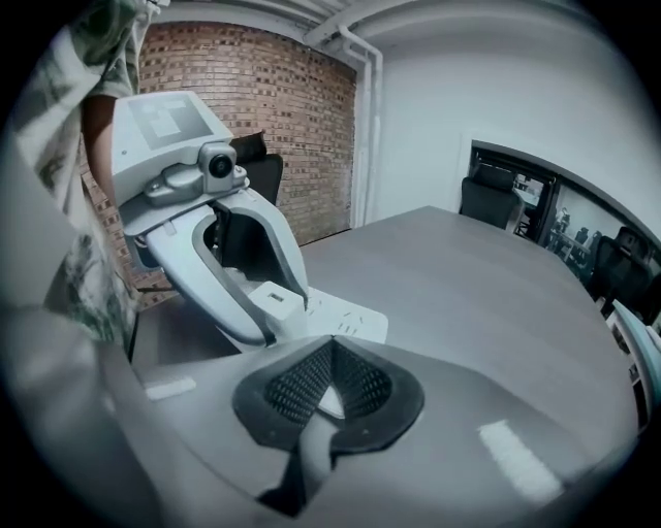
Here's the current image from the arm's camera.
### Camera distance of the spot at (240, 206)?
From where the picture was taken, the spot at (240, 206) is about 104 mm away.

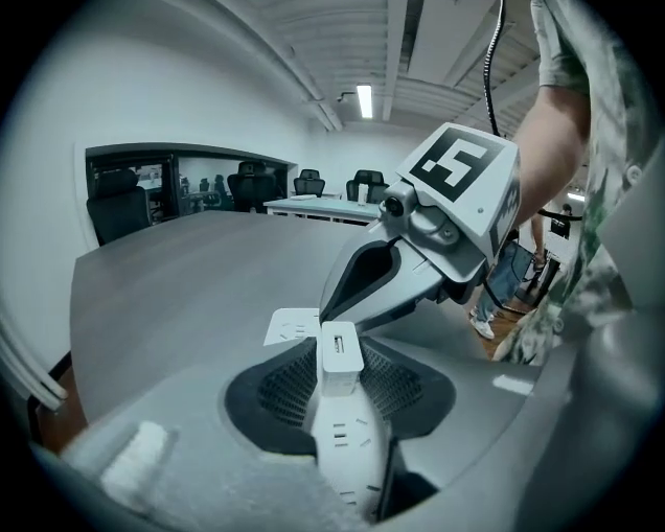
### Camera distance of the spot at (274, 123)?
From where the picture was taken, the spot at (274, 123) is about 1889 mm away.

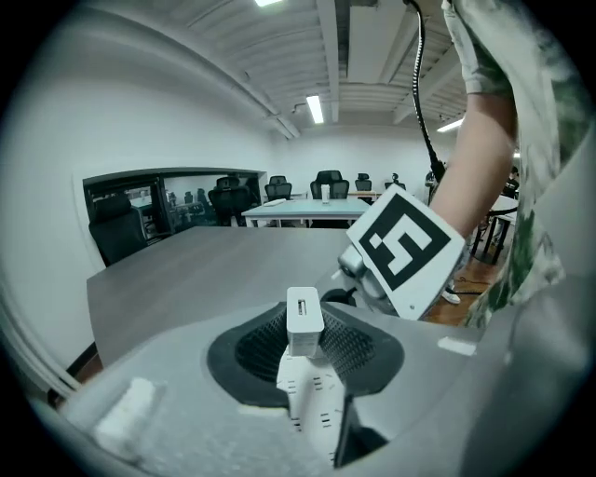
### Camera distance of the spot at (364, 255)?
From where the picture was taken, the spot at (364, 255) is about 114 mm away.

